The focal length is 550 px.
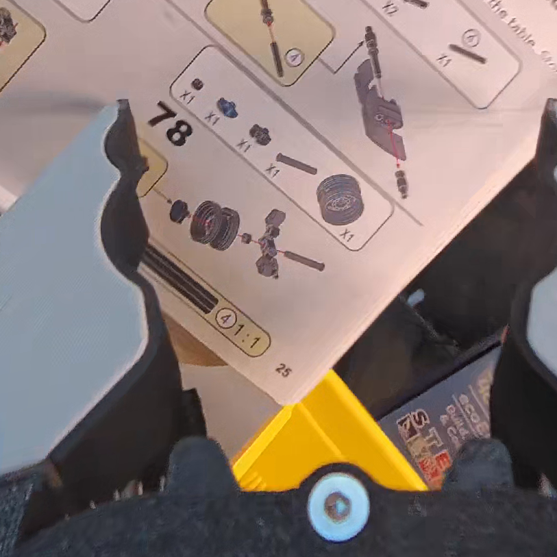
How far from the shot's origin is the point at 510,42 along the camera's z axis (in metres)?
0.140

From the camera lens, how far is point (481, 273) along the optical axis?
1957 mm

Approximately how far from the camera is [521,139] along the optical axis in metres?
0.150

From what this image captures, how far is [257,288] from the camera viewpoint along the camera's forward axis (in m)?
0.164

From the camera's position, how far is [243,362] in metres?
0.172

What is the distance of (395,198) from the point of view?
0.511 feet
